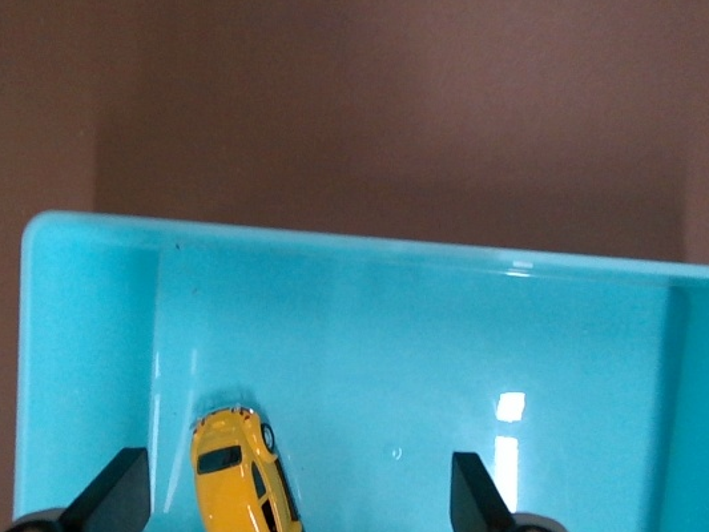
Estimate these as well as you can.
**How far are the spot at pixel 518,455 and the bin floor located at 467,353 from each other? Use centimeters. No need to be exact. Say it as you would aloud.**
six centimetres

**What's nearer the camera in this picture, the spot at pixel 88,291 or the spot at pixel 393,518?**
the spot at pixel 88,291

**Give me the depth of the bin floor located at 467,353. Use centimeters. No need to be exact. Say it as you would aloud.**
twenty-nine centimetres

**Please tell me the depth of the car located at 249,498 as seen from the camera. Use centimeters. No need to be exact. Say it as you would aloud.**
twenty-seven centimetres

